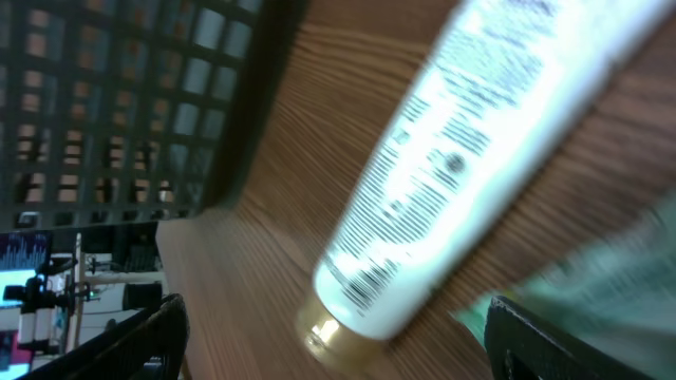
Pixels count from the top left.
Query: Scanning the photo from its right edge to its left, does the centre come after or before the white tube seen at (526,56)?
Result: after
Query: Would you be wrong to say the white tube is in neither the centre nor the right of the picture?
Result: yes
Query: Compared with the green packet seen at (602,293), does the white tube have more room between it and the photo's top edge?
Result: no
